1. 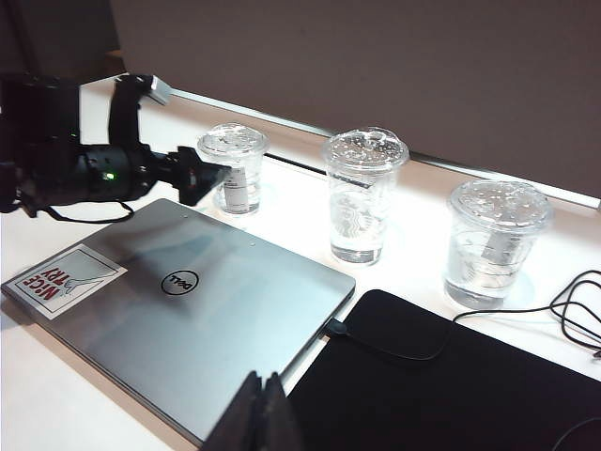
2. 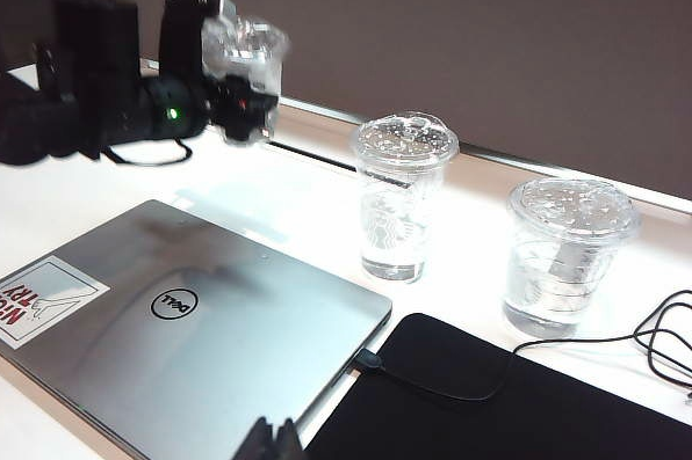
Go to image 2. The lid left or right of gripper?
Right.
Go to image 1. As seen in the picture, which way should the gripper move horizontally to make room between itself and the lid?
Left.
